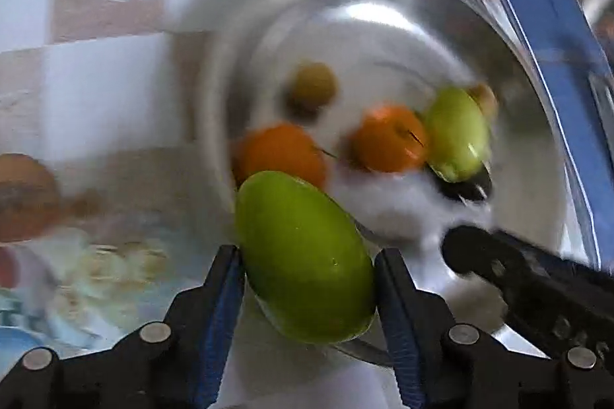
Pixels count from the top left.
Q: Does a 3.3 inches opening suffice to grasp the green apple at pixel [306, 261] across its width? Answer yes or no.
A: Yes
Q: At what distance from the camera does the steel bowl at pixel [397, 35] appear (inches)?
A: Approx. 10.0 inches
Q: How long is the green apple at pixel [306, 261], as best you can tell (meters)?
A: Approx. 0.054 meters
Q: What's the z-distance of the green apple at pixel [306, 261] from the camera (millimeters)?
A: Approx. 103 millimeters
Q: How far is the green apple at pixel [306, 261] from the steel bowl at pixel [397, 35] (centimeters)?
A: Approx. 19.3 centimeters
